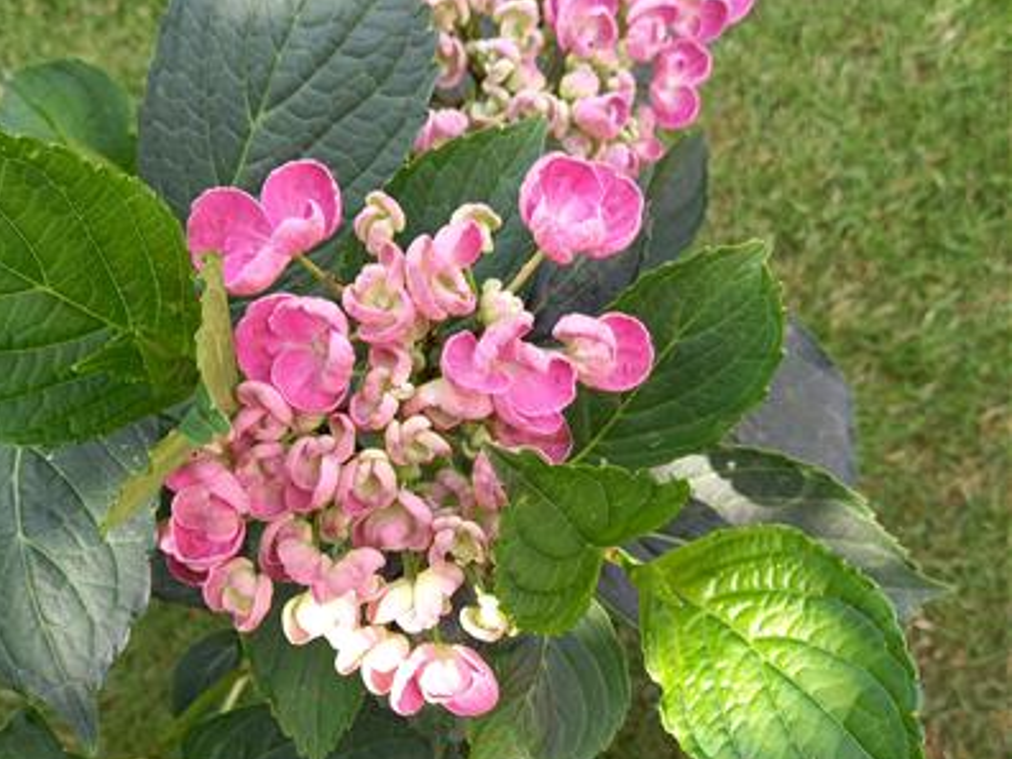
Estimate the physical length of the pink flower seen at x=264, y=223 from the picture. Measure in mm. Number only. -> 40
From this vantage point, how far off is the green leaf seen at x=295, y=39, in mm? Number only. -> 727
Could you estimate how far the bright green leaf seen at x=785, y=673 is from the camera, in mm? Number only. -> 595
